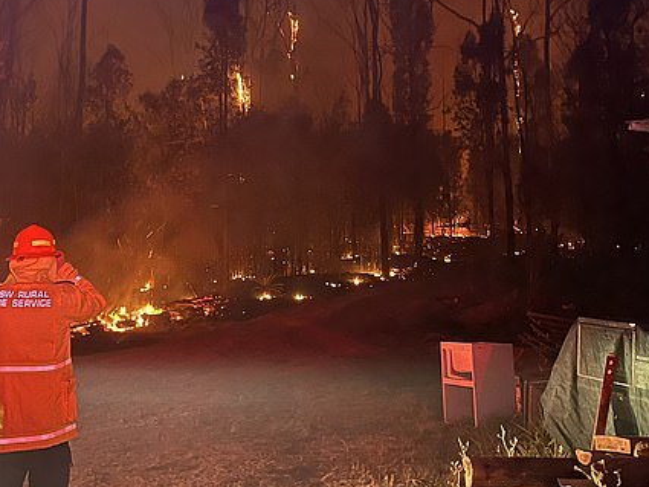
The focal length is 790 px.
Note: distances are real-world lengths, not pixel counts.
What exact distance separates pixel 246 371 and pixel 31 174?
1430 centimetres

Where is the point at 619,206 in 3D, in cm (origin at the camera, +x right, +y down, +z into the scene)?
(962, -122, 2656)

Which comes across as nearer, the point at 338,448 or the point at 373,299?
the point at 338,448

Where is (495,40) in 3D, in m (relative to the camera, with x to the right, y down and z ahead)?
(7.89, -9.42, 36.77)

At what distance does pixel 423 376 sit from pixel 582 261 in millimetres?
14482

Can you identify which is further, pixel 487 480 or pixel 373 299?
pixel 373 299

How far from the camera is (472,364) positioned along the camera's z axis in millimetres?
8990

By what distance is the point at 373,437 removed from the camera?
882 cm

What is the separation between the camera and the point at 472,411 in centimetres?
944

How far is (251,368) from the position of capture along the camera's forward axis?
14140 mm

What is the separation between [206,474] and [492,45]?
32.9 meters

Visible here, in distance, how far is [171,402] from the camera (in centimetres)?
1084

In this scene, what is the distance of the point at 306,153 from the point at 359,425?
26143 millimetres

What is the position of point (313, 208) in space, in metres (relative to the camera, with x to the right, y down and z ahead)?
(-0.46, -1.49, 33.32)

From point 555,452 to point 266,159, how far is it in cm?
2677

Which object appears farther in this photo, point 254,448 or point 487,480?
point 254,448

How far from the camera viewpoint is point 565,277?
2463 centimetres

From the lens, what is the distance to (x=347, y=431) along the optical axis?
359 inches

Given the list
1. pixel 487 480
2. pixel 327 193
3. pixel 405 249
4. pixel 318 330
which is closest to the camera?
pixel 487 480

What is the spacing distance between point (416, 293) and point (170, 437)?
1467 centimetres

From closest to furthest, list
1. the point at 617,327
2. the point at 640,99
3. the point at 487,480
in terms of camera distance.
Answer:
1. the point at 487,480
2. the point at 617,327
3. the point at 640,99

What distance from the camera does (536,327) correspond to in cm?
1064

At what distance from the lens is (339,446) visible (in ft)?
27.7
